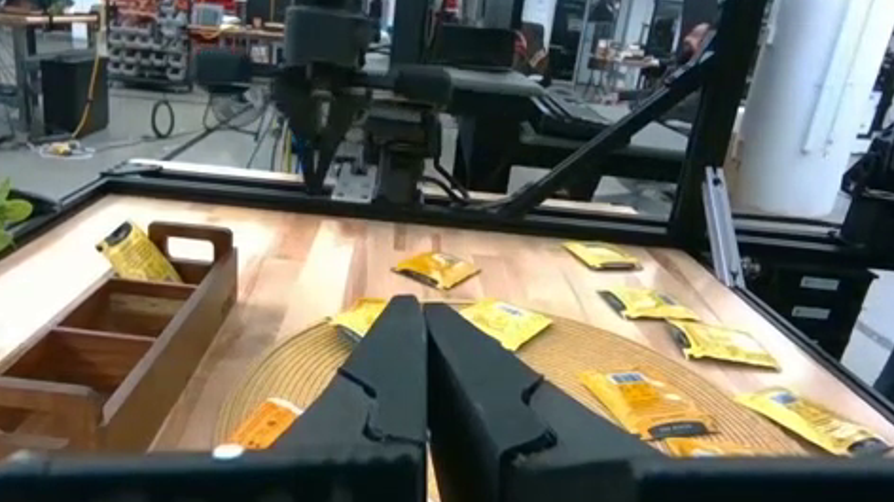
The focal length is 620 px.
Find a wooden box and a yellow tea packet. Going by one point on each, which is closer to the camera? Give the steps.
Wooden box: pixel (78, 394), depth: about 29.8 cm
Yellow tea packet: pixel (718, 343), depth: about 55.6 cm
Depths: 29.8 < 55.6
Closer: wooden box
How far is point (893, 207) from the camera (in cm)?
80.8
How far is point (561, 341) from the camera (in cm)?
53.6
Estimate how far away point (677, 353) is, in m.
0.539
